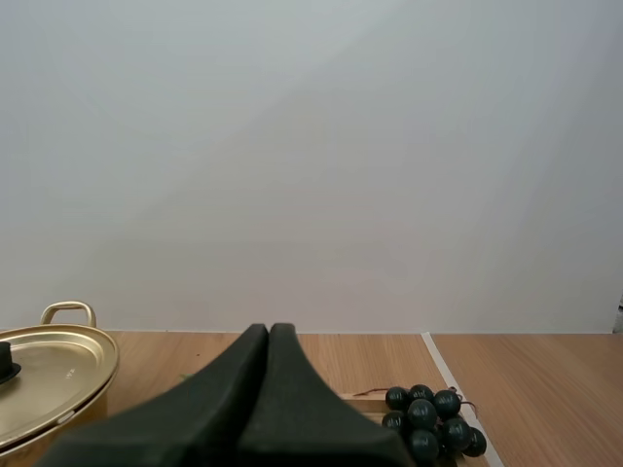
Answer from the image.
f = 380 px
Checking: how far is the surface at [113, 234] from my camera right now? Approximately 473 mm.
Is the surface at [53, 401] farther from the camera than the surface at [295, 82]? No.
Need depth of the surface at [343, 240] from the camera. Approximately 474 mm.
What's the camera depth reading for the surface at [338, 188]? Approximately 457 mm.
How far away from the viewer does the surface at [599, 291] sit? Approximately 489 mm.
What depth would a depth sensor at the camera report for the surface at [392, 257]? Approximately 479 mm.
How long would a straight line from the surface at [343, 240] to the surface at [53, 401] be? Approximately 325 mm.
